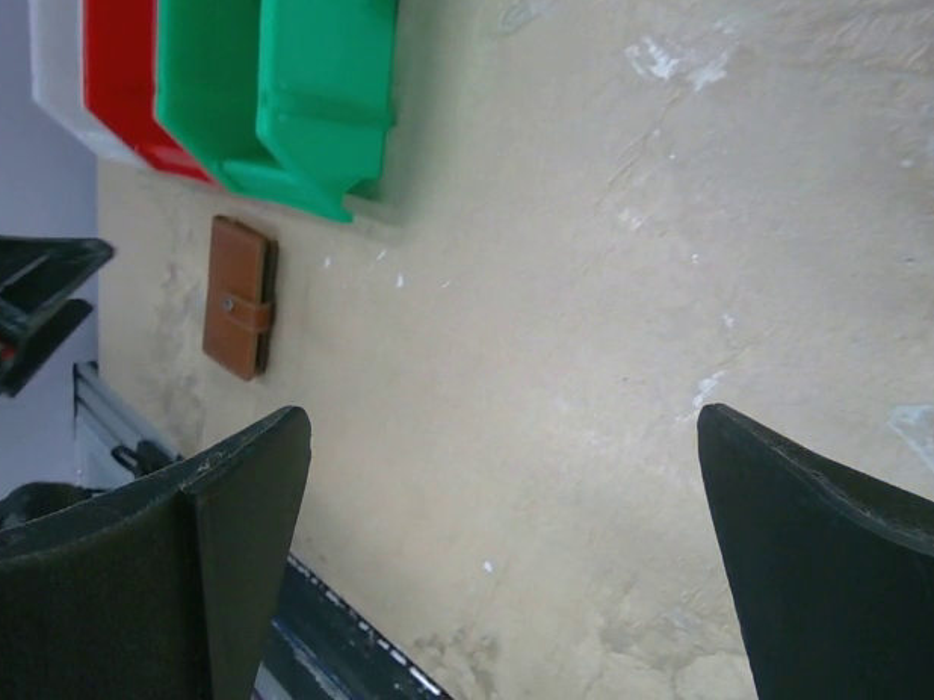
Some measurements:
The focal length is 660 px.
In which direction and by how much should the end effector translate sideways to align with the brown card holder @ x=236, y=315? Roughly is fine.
8 inches left

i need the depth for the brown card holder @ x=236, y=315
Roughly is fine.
18 inches

